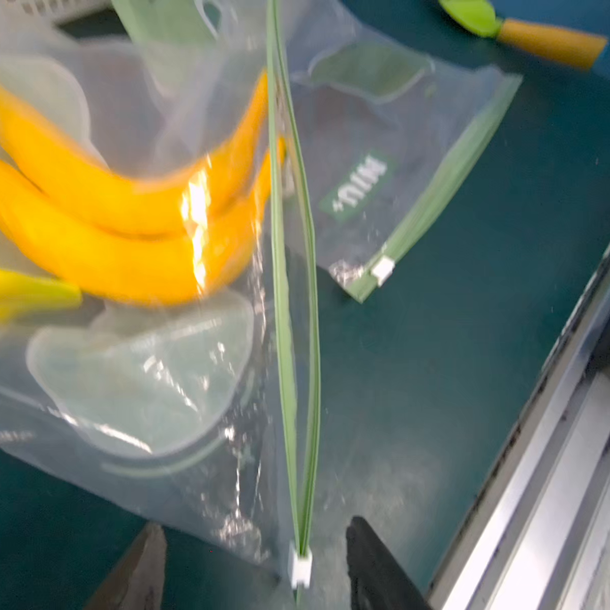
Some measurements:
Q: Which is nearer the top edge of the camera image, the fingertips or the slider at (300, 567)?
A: the fingertips
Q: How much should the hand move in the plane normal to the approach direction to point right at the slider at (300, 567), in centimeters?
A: right 2.0 centimeters, then down 8.2 centimeters
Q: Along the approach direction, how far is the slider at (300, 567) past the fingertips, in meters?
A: 0.030 meters
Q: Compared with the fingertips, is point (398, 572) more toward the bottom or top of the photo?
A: bottom
